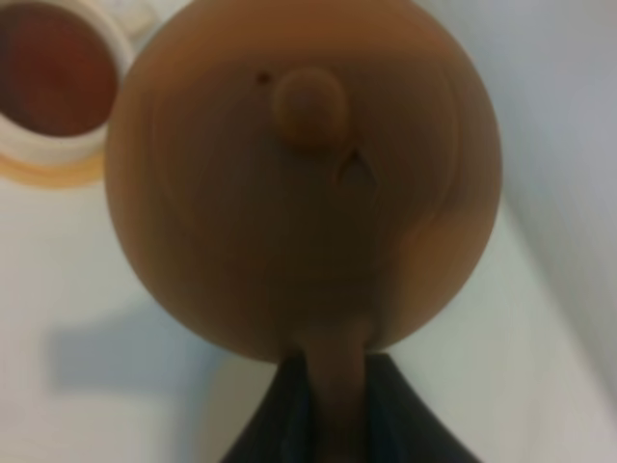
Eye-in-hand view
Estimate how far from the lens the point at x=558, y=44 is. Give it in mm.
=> Approximately 370 millimetres.
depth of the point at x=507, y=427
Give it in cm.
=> Depth: 34.9 centimetres.
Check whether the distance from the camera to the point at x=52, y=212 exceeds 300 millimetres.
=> No
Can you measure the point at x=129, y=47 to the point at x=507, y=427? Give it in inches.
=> approx 11.5 inches
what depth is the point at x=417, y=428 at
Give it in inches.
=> Somewhere near 3.2 inches.
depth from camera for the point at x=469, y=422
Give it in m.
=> The depth is 0.332 metres.
